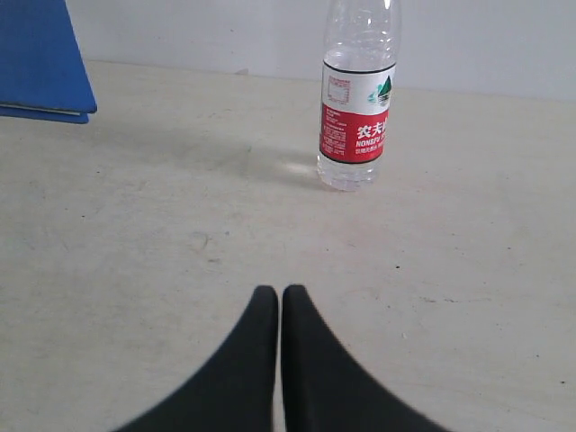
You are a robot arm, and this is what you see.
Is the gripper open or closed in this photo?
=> Closed, or nearly so
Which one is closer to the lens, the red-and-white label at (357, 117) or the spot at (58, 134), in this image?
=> red-and-white label at (357, 117)
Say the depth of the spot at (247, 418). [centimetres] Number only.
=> 6.1
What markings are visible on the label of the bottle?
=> The label bears white Chinese characters and Latin lettering on a red band, with a green design on the white part above.
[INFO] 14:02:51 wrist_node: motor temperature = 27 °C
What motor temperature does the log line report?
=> 27 °C
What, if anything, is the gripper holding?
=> The gripper does not appear to be holding anything.
